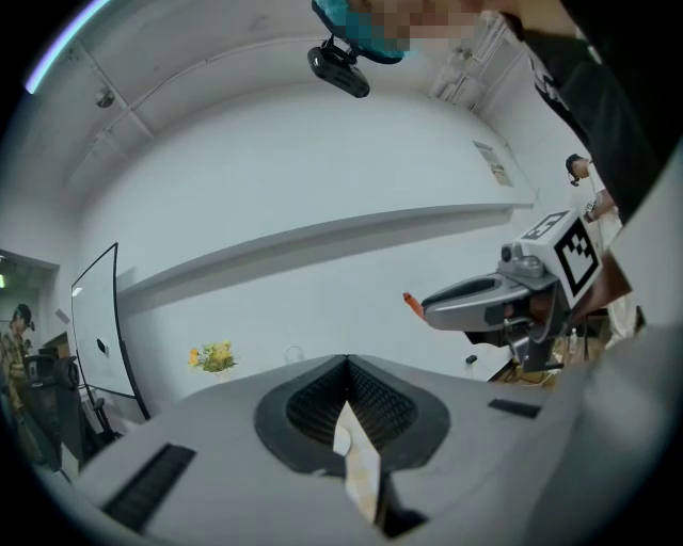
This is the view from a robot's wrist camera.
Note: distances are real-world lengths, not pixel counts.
<question>How far apart, point to point, are the spot at <361, 198> and the spot at <391, 271>? A rough figure will do.</question>
<answer>44 cm</answer>
<question>Tell me the distance from the viewpoint to the spot at <361, 198>. A rough figure will do.</question>
<answer>81 cm</answer>
<question>What is the distance between the camera and the spot at <378, 176>? A rough figure will do.</question>
<answer>85 cm</answer>
<question>Estimate the real-world distance between the spot at <378, 176> and the spot at <220, 325>. A rough figure will do.</question>
<answer>126 cm</answer>
<question>How distant is the spot at <481, 222> from the spot at <364, 131>? A rough figure will do.</question>
<answer>118 cm</answer>
<question>Is the distance from the camera to the spot at <432, 346> smaller than the distance from the camera to the spot at <220, 325>? (Y/N)</question>
<answer>N</answer>
